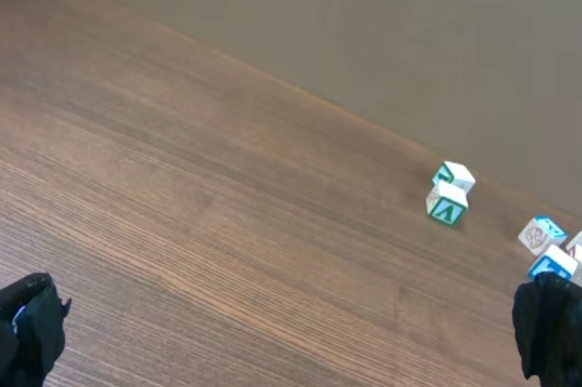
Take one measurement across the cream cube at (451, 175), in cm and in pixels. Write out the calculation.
True span ≈ 4.0 cm
Edges: (438, 171), (473, 182)
Span in the image = √((473 − 438)² + (182 − 171)²) = 37 px
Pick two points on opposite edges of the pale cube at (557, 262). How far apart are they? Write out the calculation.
True span ≈ 4.2 cm
Edges: (535, 261), (577, 263)
Span in the image = √((577 − 535)² + (263 − 261)²) = 42 px
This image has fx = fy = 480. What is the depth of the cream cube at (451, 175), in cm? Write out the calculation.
Depth = focal length × true span / span in the image = 480 × 4.0 / 37 = 51.9 cm
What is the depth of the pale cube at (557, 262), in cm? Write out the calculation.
Depth = focal length × true span / span in the image = 480 × 4.2 / 42 = 48.0 cm
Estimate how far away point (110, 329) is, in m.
0.261
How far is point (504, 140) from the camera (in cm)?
61.6
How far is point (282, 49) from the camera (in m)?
0.624
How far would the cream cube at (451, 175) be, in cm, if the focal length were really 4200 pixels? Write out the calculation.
Depth = focal length × true span / span in the image = 4200 × 4.0 / 37 = 454.1 cm
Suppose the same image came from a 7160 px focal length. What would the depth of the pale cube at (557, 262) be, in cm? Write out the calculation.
Depth = focal length × true span / span in the image = 7160 × 4.2 / 42 = 716.0 cm
